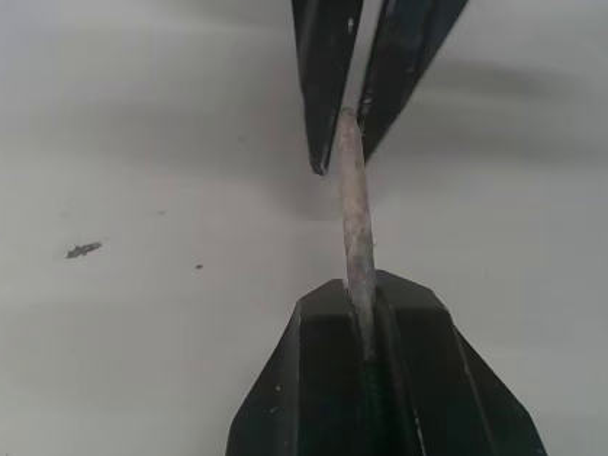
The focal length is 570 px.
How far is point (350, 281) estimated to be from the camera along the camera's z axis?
0.09 meters

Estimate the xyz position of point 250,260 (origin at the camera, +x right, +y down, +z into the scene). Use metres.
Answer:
(-0.012, 0.007, 0.125)

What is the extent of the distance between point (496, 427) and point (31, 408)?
0.09 metres

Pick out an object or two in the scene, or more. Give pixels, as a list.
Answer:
- lace (351, 206)

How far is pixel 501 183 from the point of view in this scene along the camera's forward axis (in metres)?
0.14

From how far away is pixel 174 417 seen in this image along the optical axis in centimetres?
10.6

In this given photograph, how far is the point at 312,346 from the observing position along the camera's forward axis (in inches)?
2.83

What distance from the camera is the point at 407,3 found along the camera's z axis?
0.11 metres

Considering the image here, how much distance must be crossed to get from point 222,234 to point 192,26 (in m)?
0.07

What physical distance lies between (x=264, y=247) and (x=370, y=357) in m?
0.05

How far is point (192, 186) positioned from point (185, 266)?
0.02m

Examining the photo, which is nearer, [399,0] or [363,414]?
[363,414]

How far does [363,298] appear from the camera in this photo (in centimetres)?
8.6

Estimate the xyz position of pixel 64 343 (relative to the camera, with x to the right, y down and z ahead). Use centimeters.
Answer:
(-4.8, 2.3, 11.4)

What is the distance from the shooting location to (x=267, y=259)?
0.412 ft

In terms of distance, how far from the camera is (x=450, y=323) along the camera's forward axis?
73mm
